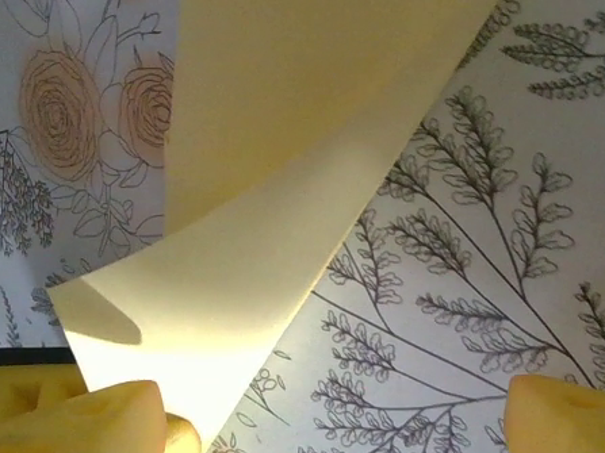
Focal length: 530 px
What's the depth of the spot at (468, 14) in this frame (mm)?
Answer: Depth: 88 mm.
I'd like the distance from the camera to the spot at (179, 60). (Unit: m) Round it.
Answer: Close to 0.13 m.
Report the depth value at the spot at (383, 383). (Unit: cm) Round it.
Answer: Estimated at 12 cm.
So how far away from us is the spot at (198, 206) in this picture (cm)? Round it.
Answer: About 14 cm from the camera.
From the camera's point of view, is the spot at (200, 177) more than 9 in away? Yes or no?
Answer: no
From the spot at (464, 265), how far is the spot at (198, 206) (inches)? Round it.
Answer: About 3 in.
